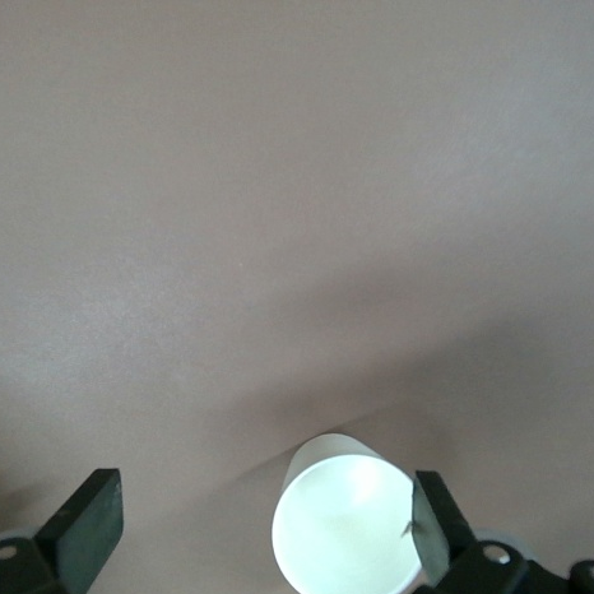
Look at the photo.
What is the Euclidean distance from the gripper fingertips to the cup near column 324, row 564 in mm? Use a full sentence. Right now, the cup near column 324, row 564 is 118 mm from the gripper tips.
